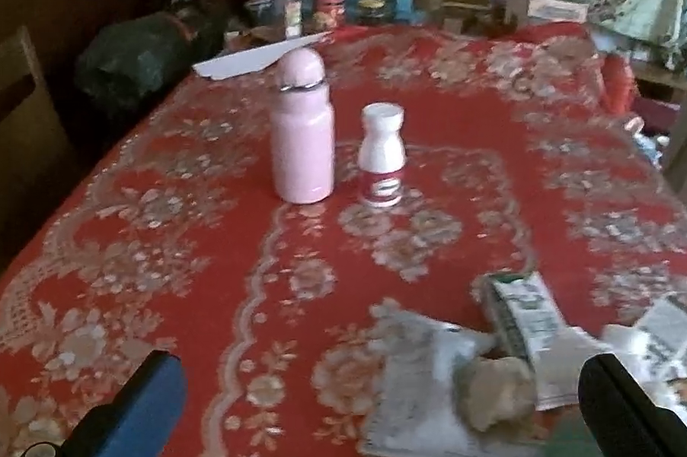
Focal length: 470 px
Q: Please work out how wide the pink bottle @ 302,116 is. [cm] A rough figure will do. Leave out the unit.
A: 6
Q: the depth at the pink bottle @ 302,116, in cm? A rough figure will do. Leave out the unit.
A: 46
